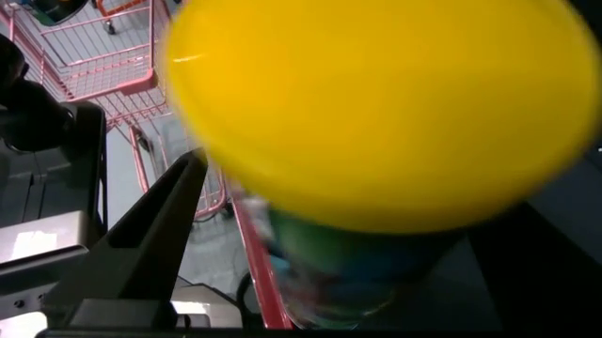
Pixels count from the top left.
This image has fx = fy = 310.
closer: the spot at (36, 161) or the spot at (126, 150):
the spot at (36, 161)
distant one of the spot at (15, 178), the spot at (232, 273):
the spot at (232, 273)
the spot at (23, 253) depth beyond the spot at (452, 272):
5.3in
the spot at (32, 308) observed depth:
13.8in
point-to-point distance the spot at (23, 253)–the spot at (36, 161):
5.3in
